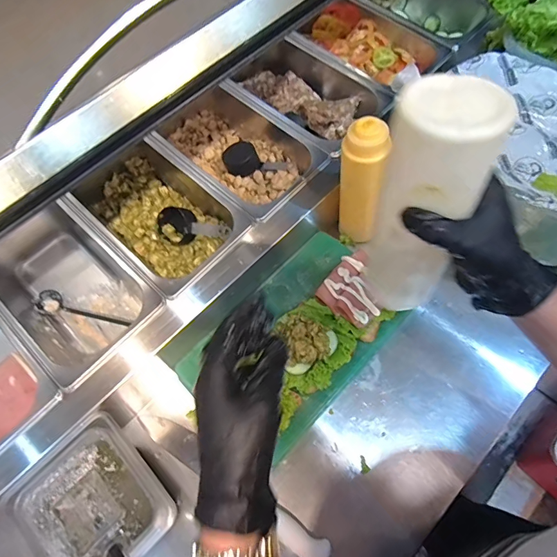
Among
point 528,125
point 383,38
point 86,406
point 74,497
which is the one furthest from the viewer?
point 383,38

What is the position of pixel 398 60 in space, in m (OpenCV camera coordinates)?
(0.235, -0.428, 0.768)

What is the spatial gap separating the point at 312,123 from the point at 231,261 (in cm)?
34.2

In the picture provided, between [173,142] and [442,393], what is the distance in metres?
0.630

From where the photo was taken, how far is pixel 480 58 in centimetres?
65.4

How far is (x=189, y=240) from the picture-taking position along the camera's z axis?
0.656m

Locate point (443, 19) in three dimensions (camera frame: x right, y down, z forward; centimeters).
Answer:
(37.3, -58.6, 88.5)

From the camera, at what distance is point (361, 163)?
1.697 feet

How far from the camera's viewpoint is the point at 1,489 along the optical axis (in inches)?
18.88

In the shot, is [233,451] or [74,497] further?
[74,497]

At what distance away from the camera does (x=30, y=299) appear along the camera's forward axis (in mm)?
654

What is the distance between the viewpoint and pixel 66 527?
1.497 feet

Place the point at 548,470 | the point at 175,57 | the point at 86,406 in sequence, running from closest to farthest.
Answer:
the point at 86,406 < the point at 175,57 < the point at 548,470

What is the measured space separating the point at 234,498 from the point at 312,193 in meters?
0.472

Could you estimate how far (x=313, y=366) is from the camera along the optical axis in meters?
0.527

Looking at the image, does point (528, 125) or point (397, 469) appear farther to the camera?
point (528, 125)

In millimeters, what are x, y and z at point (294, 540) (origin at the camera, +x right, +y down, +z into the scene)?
(20, 317, 473)

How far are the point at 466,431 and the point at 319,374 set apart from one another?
0.211m

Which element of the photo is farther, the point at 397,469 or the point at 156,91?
the point at 156,91

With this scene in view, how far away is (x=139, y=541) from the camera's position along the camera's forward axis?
0.436 metres

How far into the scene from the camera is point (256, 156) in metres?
0.711

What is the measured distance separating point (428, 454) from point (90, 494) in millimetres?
429

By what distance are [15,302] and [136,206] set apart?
0.252 metres
